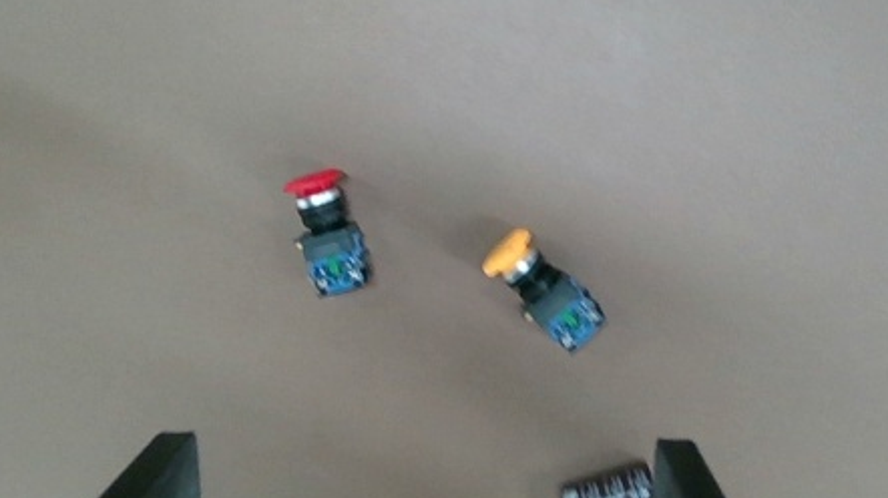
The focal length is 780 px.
Measured along the approach axis, the fingertips are short of the yellow-headed button near (513, 247) by 328 mm.
The side of the gripper that the yellow-headed button near (513, 247) is on is the right.
